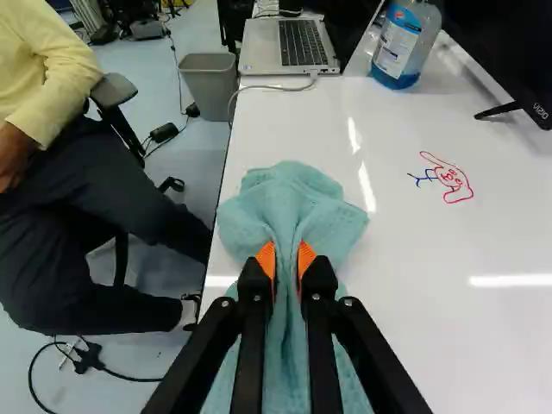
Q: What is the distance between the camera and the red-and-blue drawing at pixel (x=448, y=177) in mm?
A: around 295 millimetres
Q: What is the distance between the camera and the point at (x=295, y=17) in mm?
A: around 591 millimetres
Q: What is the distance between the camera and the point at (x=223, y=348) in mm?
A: around 117 millimetres
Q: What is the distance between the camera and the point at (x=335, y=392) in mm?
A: around 81 millimetres
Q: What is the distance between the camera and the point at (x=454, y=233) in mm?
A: around 249 millimetres
